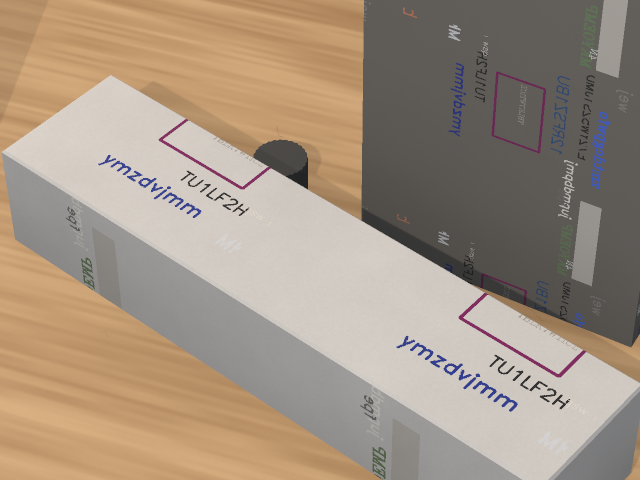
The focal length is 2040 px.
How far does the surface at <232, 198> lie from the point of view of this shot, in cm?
59.9 centimeters
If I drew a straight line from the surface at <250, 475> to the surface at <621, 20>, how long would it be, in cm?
16.4 centimeters
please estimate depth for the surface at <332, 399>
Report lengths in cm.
56.6 centimeters
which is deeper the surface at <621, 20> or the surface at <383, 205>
the surface at <383, 205>
